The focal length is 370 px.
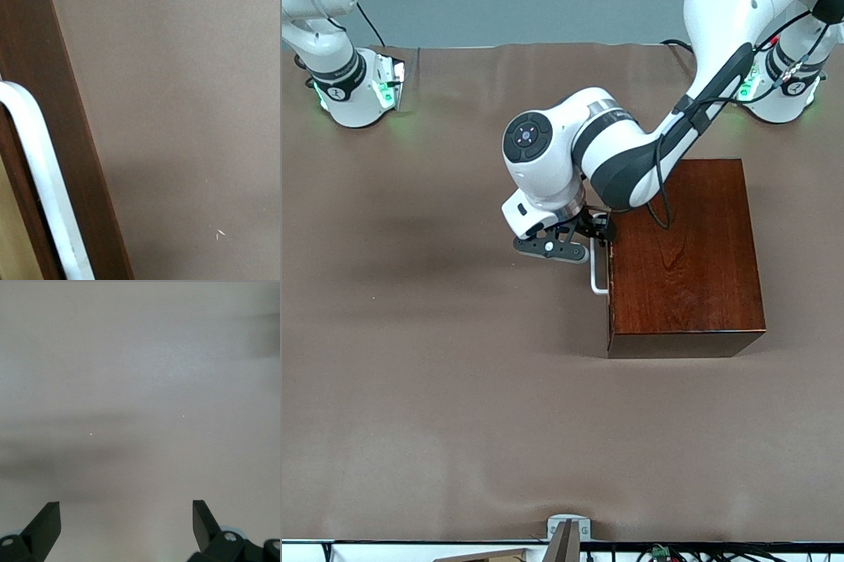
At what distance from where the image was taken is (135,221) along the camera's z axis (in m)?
0.31

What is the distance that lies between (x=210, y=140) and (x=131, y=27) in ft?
0.35

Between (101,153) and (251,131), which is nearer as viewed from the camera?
(251,131)

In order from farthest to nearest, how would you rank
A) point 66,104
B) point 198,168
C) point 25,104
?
point 198,168 → point 66,104 → point 25,104

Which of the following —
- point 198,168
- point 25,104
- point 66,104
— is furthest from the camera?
point 198,168

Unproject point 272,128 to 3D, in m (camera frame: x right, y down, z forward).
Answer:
(0.102, -0.009, 0.280)

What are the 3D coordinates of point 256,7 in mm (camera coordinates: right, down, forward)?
(84, -95, 272)

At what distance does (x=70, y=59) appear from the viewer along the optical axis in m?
0.31

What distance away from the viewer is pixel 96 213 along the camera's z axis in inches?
10.93

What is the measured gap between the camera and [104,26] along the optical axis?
0.30 metres

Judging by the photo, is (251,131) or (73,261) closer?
(73,261)

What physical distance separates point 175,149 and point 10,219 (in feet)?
0.52

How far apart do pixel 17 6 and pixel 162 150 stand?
14.7 cm

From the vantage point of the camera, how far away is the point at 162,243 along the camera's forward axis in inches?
12.28

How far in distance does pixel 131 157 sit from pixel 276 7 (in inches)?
6.18

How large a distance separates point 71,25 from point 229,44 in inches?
4.94

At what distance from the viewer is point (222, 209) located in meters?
0.30

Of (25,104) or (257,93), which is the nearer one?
(25,104)

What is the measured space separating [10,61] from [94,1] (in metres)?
0.11

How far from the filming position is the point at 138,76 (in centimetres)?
29.7

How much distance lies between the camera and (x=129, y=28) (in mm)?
293

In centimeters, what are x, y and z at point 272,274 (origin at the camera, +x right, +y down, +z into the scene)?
(11.2, 11.4, 29.5)

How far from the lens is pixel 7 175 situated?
6.99 inches
